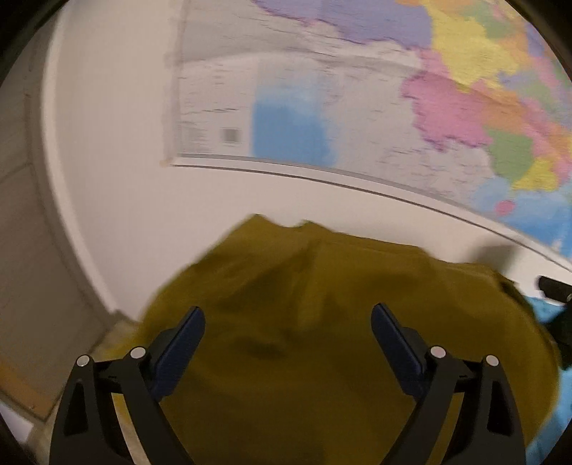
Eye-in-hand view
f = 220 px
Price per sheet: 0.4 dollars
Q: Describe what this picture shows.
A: A large olive-brown object with a smooth, bumpy-edged surface sits in front of a white wall with a colourful map on it, with black gripper fingers in the foreground.
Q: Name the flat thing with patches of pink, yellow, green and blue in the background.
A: It is a map.
Q: Give the depth of the wall seen at <118, 179> relative to the camera.
A: roughly 38.9 cm
Q: Estimate the distance from the camera to the spot at pixel <187, 231>.
A: roughly 38.7 cm
Q: So how far away from us is the map seen at <358, 107> in this picture?
A: roughly 20.8 cm
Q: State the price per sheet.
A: The price per sheet is 0.4 dollars.
